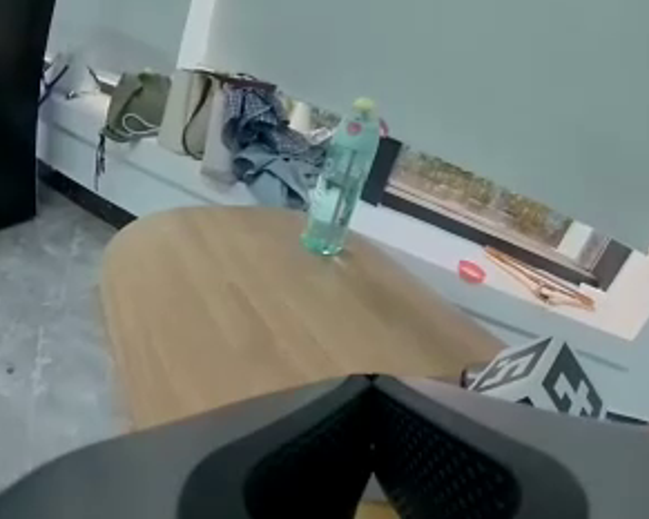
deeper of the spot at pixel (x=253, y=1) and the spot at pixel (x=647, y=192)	the spot at pixel (x=253, y=1)
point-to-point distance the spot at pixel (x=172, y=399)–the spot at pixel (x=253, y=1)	1.197 meters
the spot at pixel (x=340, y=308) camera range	0.478 meters
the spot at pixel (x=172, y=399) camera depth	0.289 meters
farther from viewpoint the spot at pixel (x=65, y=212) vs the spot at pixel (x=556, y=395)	the spot at pixel (x=65, y=212)
